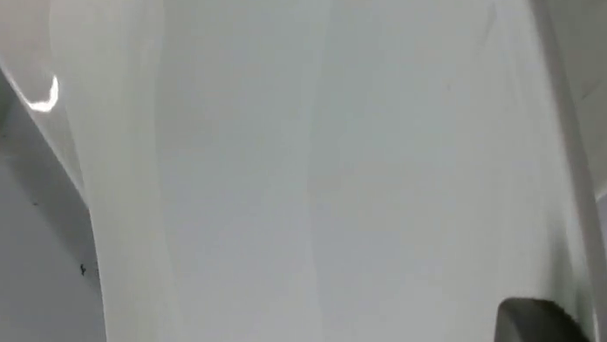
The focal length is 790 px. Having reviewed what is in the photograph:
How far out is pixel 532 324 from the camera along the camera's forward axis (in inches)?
3.57

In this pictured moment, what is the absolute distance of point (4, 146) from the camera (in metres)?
0.432

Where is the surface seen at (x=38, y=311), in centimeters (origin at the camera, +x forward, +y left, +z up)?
(38.3, 12.9, -6.8)

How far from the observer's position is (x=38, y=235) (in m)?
0.414

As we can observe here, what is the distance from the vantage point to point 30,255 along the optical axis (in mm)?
403

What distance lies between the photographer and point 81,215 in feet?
1.331

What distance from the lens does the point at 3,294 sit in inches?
14.95

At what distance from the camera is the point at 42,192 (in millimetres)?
422

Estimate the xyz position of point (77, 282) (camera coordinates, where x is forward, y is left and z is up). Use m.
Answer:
(0.407, 0.117, -0.058)

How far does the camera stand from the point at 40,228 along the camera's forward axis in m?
0.418

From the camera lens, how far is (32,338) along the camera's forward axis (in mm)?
371

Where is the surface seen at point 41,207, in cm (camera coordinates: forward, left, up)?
(42.3, 14.2, -2.0)
